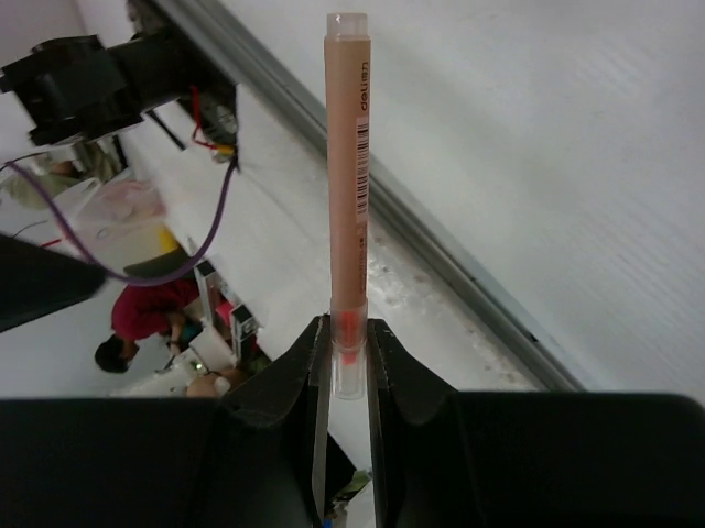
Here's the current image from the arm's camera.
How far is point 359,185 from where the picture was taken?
around 11.7 cm

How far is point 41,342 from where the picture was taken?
around 178.3 cm

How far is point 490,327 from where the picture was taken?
around 31.2 cm

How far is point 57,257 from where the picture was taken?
around 16.7 cm

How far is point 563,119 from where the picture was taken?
around 18.5 cm

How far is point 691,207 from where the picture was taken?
around 16.5 cm

